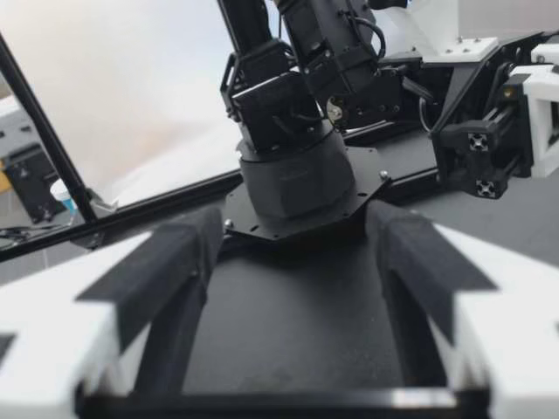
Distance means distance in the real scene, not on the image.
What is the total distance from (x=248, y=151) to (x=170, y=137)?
258 millimetres

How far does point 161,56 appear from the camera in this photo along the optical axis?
2.576ft

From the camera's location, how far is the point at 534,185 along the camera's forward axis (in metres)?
0.587

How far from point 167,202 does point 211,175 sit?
8.7 cm

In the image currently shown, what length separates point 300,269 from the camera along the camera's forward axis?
587 millimetres

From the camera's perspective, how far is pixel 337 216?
607 millimetres

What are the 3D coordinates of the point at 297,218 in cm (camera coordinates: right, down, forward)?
(2.3, 0.1, 62.3)

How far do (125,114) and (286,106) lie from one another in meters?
0.338

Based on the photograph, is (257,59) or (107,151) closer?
(257,59)

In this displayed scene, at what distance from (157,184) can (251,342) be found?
1.400ft

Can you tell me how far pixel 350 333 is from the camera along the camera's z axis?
478 mm

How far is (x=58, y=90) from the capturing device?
764 millimetres

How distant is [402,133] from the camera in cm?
80.2

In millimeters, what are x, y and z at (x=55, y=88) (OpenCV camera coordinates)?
(-304, -178, 762)

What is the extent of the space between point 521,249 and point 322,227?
0.200m

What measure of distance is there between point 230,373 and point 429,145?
0.426 metres

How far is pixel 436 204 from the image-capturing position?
61.4cm

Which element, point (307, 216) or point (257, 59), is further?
point (307, 216)

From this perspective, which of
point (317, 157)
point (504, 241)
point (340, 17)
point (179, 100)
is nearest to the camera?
point (340, 17)

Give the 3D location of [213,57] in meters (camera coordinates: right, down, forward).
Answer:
(-0.091, -0.233, 0.803)

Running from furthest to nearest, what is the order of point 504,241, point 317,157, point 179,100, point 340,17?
1. point 179,100
2. point 317,157
3. point 504,241
4. point 340,17

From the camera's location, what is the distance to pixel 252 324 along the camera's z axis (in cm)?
53.1

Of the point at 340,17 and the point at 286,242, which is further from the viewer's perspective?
the point at 286,242
